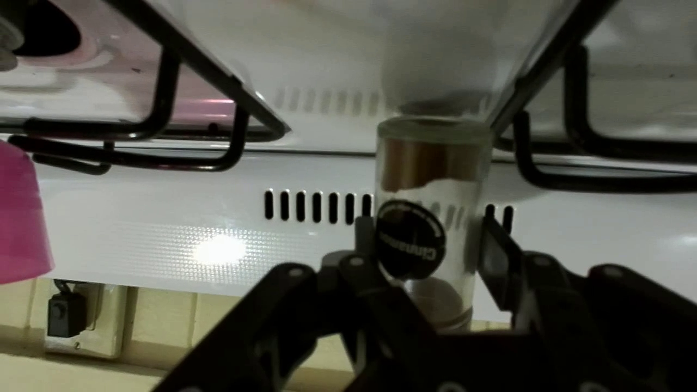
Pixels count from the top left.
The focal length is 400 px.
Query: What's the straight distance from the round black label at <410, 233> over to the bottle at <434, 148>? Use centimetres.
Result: approx. 3 cm
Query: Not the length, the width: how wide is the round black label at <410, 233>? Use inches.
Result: approx. 1 in
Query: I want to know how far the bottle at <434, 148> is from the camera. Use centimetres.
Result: approx. 13 cm
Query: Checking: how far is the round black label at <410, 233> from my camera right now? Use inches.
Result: approx. 6 in
